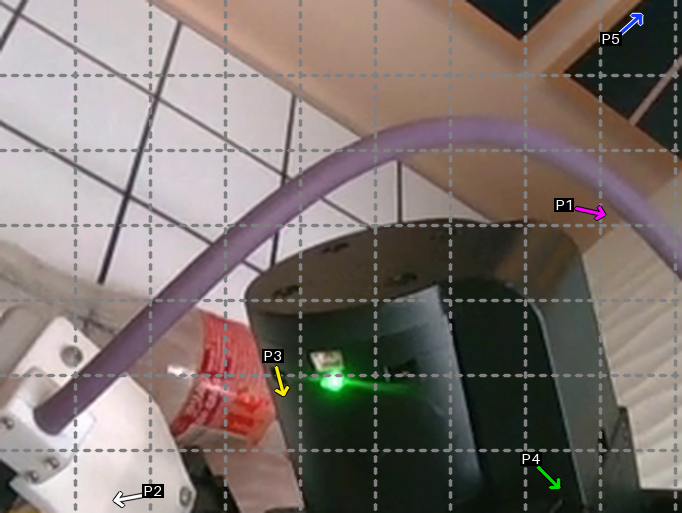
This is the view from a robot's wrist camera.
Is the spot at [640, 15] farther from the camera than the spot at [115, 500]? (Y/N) Y
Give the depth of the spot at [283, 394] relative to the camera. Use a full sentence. The spot at [283, 394] has a depth from the camera of 20.7 cm.
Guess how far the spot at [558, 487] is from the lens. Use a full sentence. The range from the camera to the spot at [558, 487] is 19.7 cm.
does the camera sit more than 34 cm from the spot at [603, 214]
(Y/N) Y
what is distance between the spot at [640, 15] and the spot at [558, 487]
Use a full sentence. The real-world distance between the spot at [640, 15] and the spot at [558, 487] is approximately 59.2 cm.
